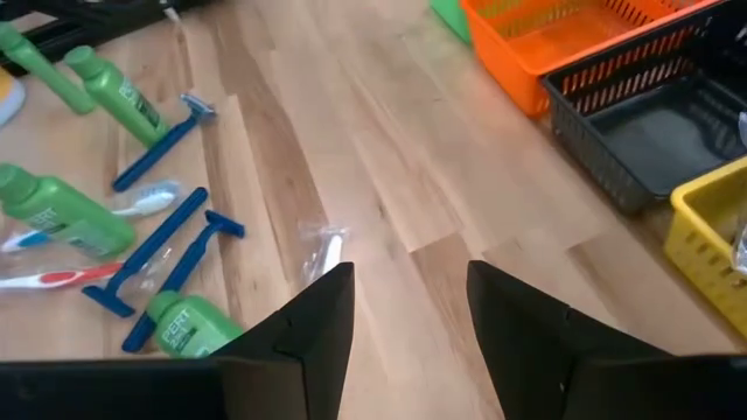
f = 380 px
Is the gripper positioned left of the orange bin at (535, 35)?
Yes
what's the camera-frame offset from the yellow bin at (709, 200) to the toothbrush at (156, 196) (left/right, up/down, forward/back)? A rough figure will do.
Left: 37 cm, then up: 1 cm, then forward: 12 cm
relative to the camera, is the orange bin at (535, 35) farther or closer than the yellow bin at (709, 200)?
Farther
Within the camera frame, is the yellow bin at (709, 200) situated up or down from the orange bin at (535, 35)?
Down
